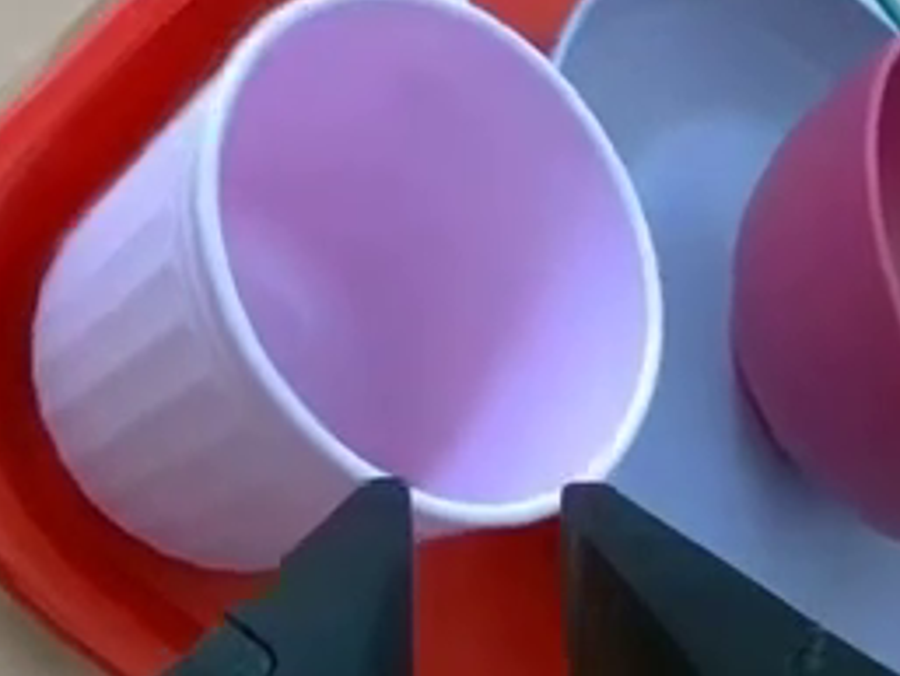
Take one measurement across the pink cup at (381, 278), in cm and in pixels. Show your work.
Actual span ~ 10.8 cm
Opposite edges: (85, 488), (597, 126)
Span in pixels = sqrt((597 - 85)**2 + (488 - 126)**2) = 627 px
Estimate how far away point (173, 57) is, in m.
0.251
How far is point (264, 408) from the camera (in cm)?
14.8
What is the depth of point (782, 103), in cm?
38.4
